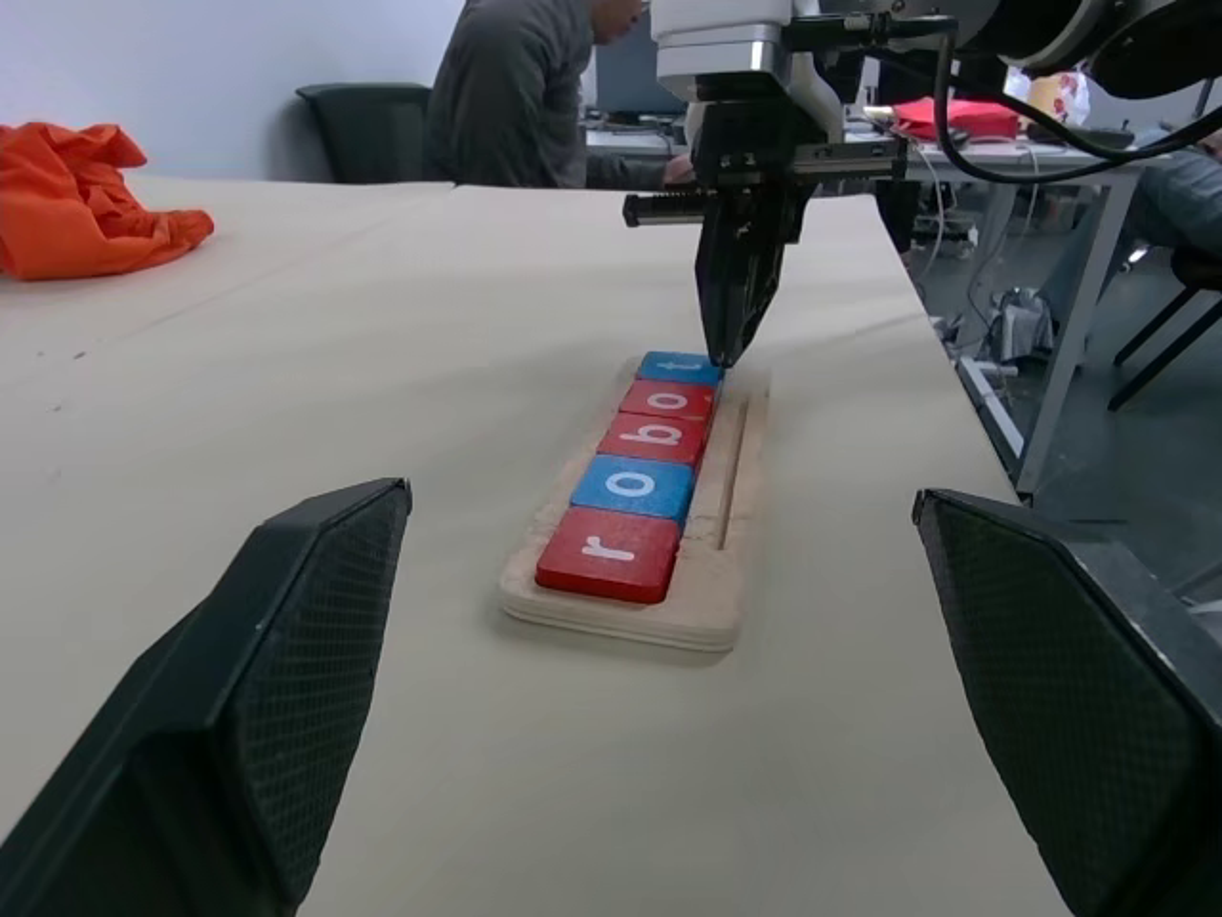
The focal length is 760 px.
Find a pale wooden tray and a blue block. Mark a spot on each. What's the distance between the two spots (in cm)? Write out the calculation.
Pale wooden tray: pixel (701, 612), depth ≈ 17.5 cm
Blue block: pixel (621, 486), depth ≈ 21.7 cm
Gap across the image ≈ 3.3 cm
Depth gap = 21.7 − 17.5 = 4.2 cm
Straight-line distance = √(gap across the image² + depth gap²) = √(3.3² + 4.2²) = 5.3 cm
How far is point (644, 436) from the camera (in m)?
0.248
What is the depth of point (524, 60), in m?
0.971
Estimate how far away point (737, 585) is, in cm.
18.3
